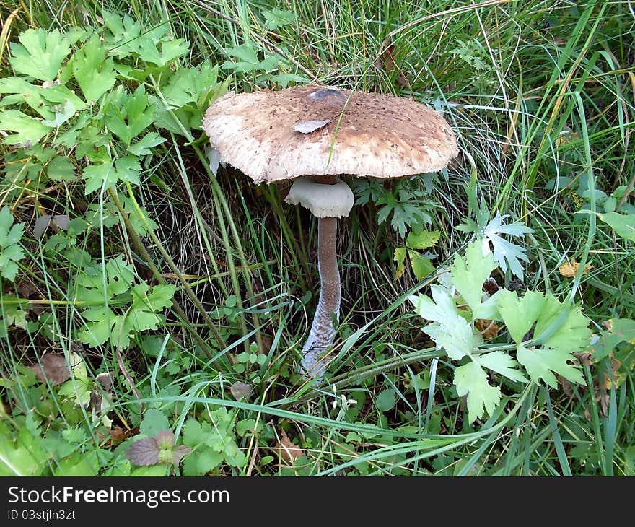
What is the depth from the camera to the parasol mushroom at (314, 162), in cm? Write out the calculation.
Edges: (318, 86), (318, 379)
Physical span parallel to the image plane ≈ 21.1 cm
Apparent span = 379 - 86 = 293 px
Focal length ≈ 600 px
Depth = focal length · physical span / apparent span = 600 · 21.1 / 293 = 43.2 cm
